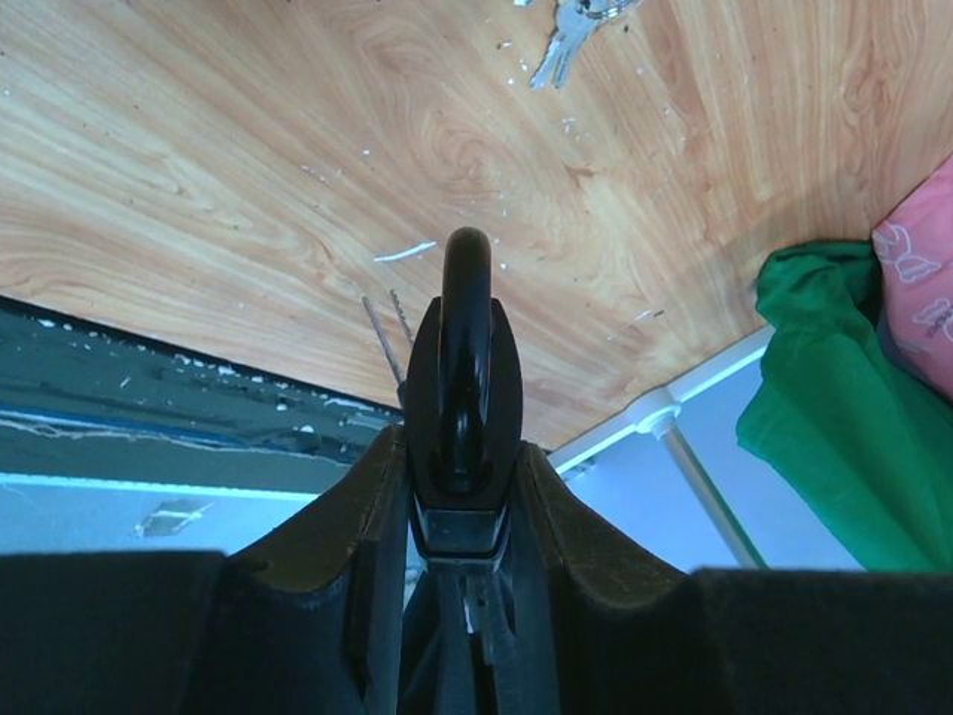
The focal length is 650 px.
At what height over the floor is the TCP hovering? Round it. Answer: 15 centimeters.
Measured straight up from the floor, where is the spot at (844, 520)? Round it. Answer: 20 centimeters.
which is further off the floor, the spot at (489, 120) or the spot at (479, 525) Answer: The spot at (479, 525).
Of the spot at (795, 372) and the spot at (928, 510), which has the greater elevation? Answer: The spot at (928, 510).
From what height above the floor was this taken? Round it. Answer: 20 centimeters.
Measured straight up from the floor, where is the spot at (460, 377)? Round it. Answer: 15 centimeters.
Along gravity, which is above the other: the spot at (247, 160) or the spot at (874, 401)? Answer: The spot at (874, 401).
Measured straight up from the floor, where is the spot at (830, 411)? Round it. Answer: 14 centimeters.
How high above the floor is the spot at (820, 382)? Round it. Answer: 11 centimeters.
